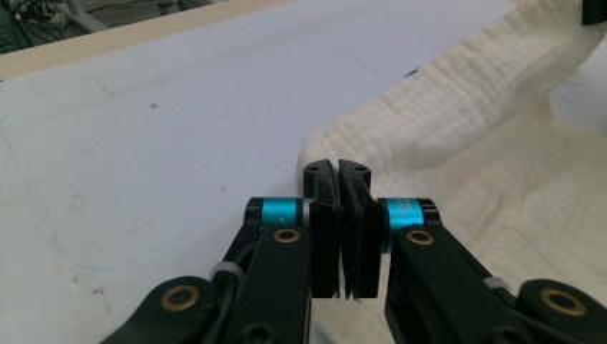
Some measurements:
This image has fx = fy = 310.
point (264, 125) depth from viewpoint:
24.5 centimeters.
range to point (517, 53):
19.8 centimeters.
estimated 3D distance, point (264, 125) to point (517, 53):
17.9 centimeters.
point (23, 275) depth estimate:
15.8 centimeters.
